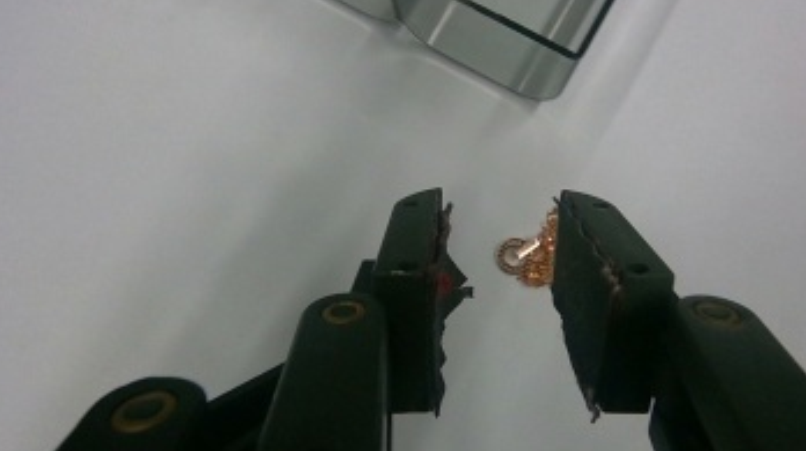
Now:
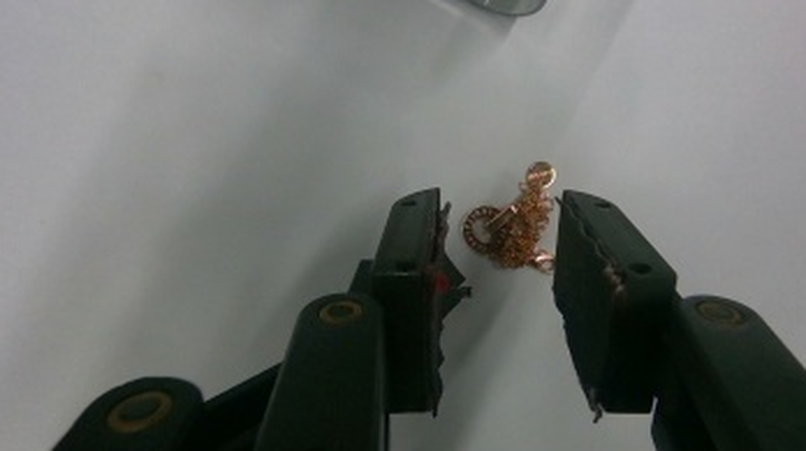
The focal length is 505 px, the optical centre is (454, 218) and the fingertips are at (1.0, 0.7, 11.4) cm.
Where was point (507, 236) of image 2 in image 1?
[531, 262]
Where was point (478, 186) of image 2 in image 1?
[508, 223]
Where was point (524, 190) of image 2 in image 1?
[545, 227]
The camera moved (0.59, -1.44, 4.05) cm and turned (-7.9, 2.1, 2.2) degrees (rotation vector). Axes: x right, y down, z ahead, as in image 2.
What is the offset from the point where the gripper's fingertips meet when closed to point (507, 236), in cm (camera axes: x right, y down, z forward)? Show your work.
Match in image 1: (531, 262)
Lens distortion: small
Without the rotation = (531, 262) rotated by (7.9, -2.1, -2.2) degrees = (512, 190)
Disparity in y = 190 - 236 = -46 px
Pixels from centre = 190 - 218 = -28 px
Depth = (focal length * move down - pixels from centre * move ahead) / disparity = (505 * (-1.44) - (-28) * 4.05) / (-46) = (-727.2 - (-113.4)) / (-46) = -613.8 / (-46) = 13.3 cm
Right of the camera = (x - centre x) * depth / focal length = (507 - 454) * 13.3 / 505 = 1.4 cm
Down from the camera = (y - centre y) * depth / focal length = (236 - 218) * 13.3 / 505 = 0.5 cm
From the fingertips = (right, down, depth) - fingertips = (1.4, 0.5, 13.3) - (1.0, 0.7, 11.4) = (0.4, -0.2, 1.9) cm
Between the fingers? no
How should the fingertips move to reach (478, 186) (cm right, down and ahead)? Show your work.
Match in image 1: (508, 223)
Lens distortion: small
Without the rotation = (508, 223) rotated by (7.9, -2.1, -2.2) degrees = (489, 151)
Disparity in y = 151 - 186 = -35 px
Pixels from centre = 151 - 218 = -67 px
Depth = (focal length * move down - pixels from centre * move ahead) / disparity = (505 * (-1.44) - (-67) * 4.05) / (-35) = (-727.2 - (-271.35)) / (-35) = -455.85 / (-35) = 13.0 cm
Right of the camera = (x - centre x) * depth / focal length = (478 - 454) * 13.0 / 505 = 0.6 cm
Down from the camera = (y - centre y) * depth / focal length = (186 - 218) * 13.0 / 505 = -0.8 cm
From the fingertips = (right, down, depth) - fingertips = (0.6, -0.8, 13.0) - (1.0, 0.7, 11.4) = (-0.4, -1.5, 1.6) cm
Between the fingers? no
